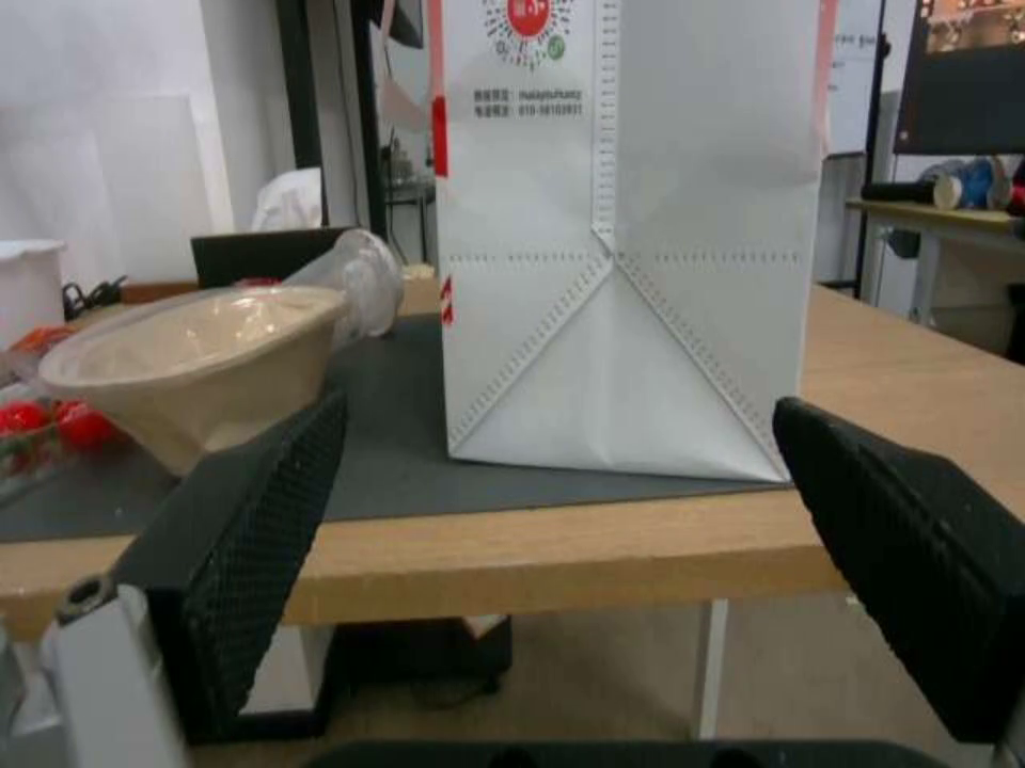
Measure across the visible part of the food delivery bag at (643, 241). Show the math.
Physical span ≈ 18.1 cm
Endpoints: (438, 241), (814, 241)
Span in pixels = 814 - 438 = 376 px
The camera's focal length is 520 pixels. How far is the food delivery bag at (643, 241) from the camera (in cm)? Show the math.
Distance from the camera = focal length × physical span / span in pixels = 520 × 18.1 / 376 = 25.0 cm
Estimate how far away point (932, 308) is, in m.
1.178
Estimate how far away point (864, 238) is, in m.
2.631
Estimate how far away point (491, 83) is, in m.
0.251
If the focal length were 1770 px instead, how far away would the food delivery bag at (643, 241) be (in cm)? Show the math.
Distance from the camera = focal length × physical span / span in pixels = 1770 × 18.1 / 376 = 85.2 cm
